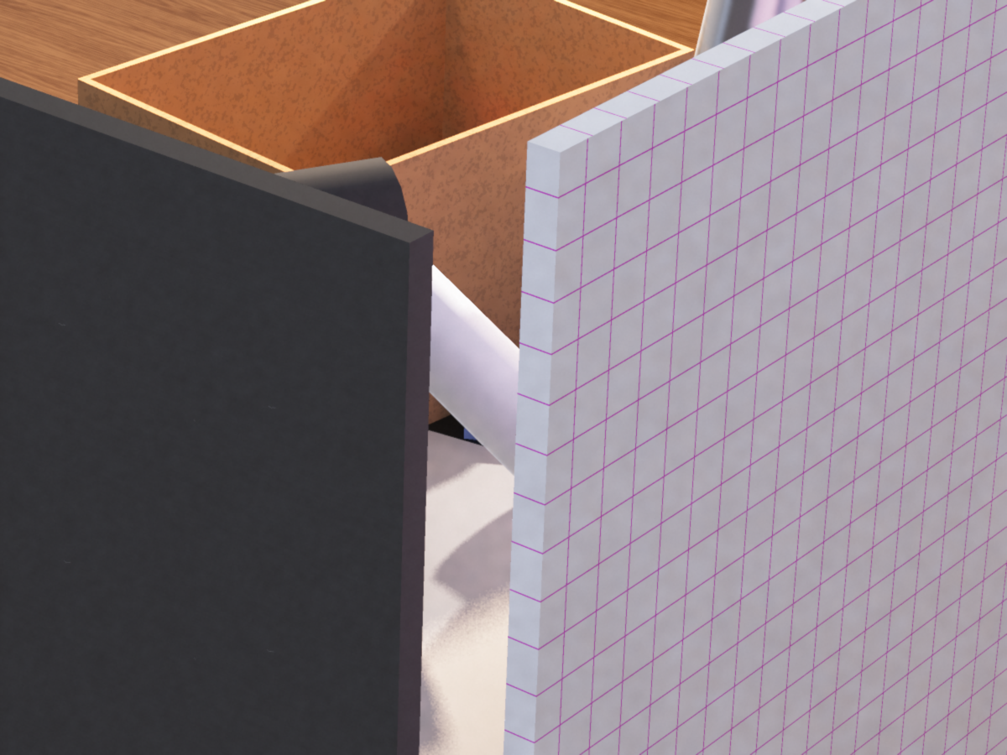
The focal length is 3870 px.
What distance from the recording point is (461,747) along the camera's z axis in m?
2.430

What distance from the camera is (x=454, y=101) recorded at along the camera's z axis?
3087 millimetres

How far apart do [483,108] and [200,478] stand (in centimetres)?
97.9

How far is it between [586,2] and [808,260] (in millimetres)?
3518

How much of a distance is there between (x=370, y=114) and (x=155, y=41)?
2440mm

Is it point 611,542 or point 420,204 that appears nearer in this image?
point 611,542

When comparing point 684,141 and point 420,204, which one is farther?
point 420,204

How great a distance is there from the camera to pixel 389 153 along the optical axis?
10.071 ft

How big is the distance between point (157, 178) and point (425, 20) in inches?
39.27

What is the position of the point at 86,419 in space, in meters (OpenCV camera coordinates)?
(-0.234, 0.024, 2.176)

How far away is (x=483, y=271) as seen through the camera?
110.19 inches

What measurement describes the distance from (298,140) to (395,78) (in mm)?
107

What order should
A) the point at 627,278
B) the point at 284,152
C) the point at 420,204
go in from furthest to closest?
the point at 284,152
the point at 420,204
the point at 627,278

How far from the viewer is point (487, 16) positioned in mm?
3029

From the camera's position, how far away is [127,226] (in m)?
2.100

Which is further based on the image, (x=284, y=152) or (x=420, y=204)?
(x=284, y=152)

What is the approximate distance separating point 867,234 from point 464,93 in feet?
3.078

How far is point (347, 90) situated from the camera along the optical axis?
3008mm

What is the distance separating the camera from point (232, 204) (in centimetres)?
204.5

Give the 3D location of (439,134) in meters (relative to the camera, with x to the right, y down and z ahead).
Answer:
(-0.052, -0.195, 3.106)

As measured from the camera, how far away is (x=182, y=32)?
546.5cm

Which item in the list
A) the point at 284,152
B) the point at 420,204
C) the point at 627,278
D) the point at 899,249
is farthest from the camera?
the point at 284,152

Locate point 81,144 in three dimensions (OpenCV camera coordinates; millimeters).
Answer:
(-229, -126, 2099)
